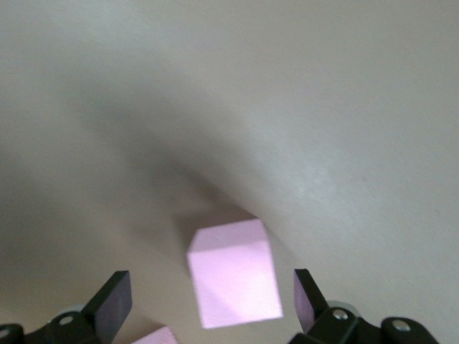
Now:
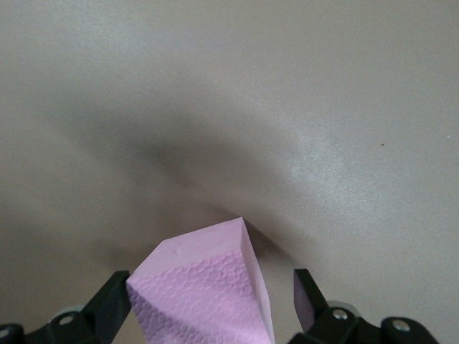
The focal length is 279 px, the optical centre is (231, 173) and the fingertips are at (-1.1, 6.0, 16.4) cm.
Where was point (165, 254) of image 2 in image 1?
[209, 239]
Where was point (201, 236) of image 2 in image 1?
[231, 230]
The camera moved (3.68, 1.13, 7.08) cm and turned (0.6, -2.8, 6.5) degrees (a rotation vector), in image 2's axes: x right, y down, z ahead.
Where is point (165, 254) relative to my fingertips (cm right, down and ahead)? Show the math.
Match in image 1: (209, 239)
Lens distortion: small
Corrected for the turn = (209, 239) rotated by (-0.6, 2.8, -6.5) degrees = (230, 243)
Disparity in x = 230 − 165 = 65 px
Pixels from centre = 230 − 231 = -1 px
Depth = (focal length × move right − pixels from centre × move ahead) / disparity = (279 × 3.68 − (-1) × 7.08) / 65 = (1026.72 − (-7.08)) / 65 = 1033.8 / 65 = 15.9 cm
Right of the camera = (x − centre x) × depth / focal length = (165 − 231) × 15.9 / 279 = -3.8 cm
Down from the camera = (y − centre y) × depth / focal length = (254 − 173) × 15.9 / 279 = 4.6 cm
Offset = (right, down, depth) − fingertips = (-3.8, 4.6, 15.9) − (-1.1, 6.0, 16.4) = (-2.7, -1.4, -0.5) cm
If I closed now, would that point be between the fingertips? maybe
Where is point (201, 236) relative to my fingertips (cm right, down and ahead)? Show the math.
Match in image 1: (231, 230)
Lens distortion: small
Corrected for the turn = (231, 230) rotated by (-0.6, 2.8, -6.5) degrees = (251, 232)
Disparity in x = 251 − 201 = 50 px
Pixels from centre = 251 − 231 = 20 px
Depth = (focal length × move right − pixels from centre × move ahead) / disparity = (279 × 3.68 − 20 × 7.08) / 50 = (1026.72 − 141.6) / 50 = 885.12 / 50 = 17.7 cm
Right of the camera = (x − centre x) × depth / focal length = (201 − 231) × 17.7 / 279 = -1.9 cm
Down from the camera = (y − centre y) × depth / focal length = (236 − 173) × 17.7 / 279 = 4.0 cm
Offset = (right, down, depth) − fingertips = (-1.9, 4.0, 17.7) − (-1.1, 6.0, 16.4) = (-0.8, -2.0, 1.3) cm
If I closed now, would that point be between the fingertips? no
